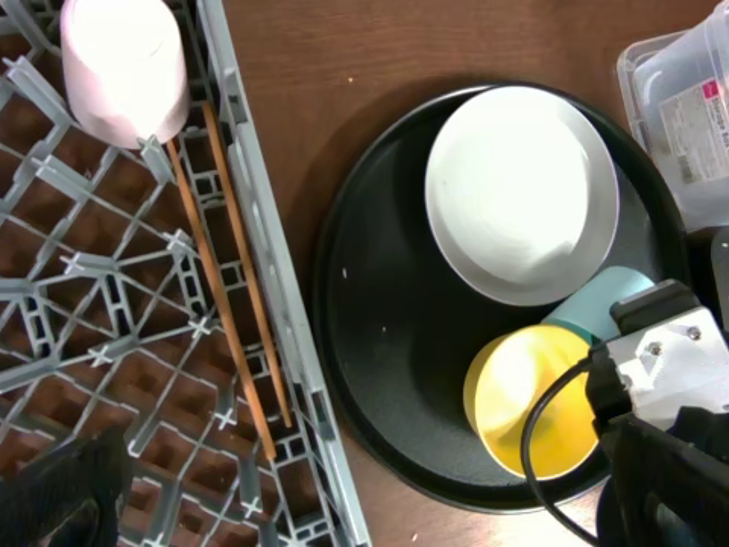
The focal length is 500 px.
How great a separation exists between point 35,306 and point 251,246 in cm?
14.6

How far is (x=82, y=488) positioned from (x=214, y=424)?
298 millimetres

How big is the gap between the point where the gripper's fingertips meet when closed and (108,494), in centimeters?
4.8

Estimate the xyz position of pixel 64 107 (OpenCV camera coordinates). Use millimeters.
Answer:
(-197, -109, 326)

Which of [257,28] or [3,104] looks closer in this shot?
[3,104]

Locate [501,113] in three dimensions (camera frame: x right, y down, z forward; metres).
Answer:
(0.120, -0.140, 0.428)

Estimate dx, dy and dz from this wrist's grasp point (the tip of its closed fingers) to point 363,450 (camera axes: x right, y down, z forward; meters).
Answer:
(-0.001, 0.107, 0.297)

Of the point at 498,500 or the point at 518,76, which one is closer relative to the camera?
the point at 498,500

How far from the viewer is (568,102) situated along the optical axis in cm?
42.5

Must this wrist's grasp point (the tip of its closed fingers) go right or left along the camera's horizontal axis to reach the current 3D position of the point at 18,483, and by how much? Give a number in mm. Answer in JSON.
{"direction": "left", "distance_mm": 50}

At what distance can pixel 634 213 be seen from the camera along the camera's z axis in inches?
18.27

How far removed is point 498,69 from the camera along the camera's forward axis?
43.8cm

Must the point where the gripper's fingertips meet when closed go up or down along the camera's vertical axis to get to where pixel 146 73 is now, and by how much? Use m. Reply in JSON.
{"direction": "up", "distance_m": 0.142}

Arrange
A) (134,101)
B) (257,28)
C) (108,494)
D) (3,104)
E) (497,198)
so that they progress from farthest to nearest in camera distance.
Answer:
1. (497,198)
2. (257,28)
3. (3,104)
4. (134,101)
5. (108,494)

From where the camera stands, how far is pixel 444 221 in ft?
1.354

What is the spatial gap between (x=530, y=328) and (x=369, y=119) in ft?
0.698

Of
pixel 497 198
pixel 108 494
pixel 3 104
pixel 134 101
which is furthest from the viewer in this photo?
pixel 497 198

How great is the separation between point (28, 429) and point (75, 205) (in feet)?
0.492

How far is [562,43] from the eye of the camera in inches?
18.00

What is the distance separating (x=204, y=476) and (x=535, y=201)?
0.351m

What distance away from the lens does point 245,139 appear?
28.1cm

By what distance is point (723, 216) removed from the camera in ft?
1.373

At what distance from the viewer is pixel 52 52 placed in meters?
0.336

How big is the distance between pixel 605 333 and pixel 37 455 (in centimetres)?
40.9

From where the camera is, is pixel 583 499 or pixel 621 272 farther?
pixel 583 499

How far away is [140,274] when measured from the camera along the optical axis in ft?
1.141

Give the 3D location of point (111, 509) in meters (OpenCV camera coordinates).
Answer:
(-0.046, 0.043, 0.090)
